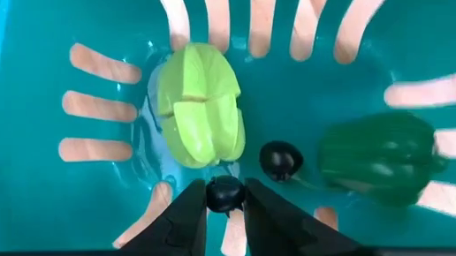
If the robot kept only the left half of the image, would the dark green toy pepper at (380, 154) still be visible? Answer: No
For the dark green toy pepper at (380, 154) to stay on its side of the gripper but get farther away, must it move right or left in the camera's view? Answer: Right
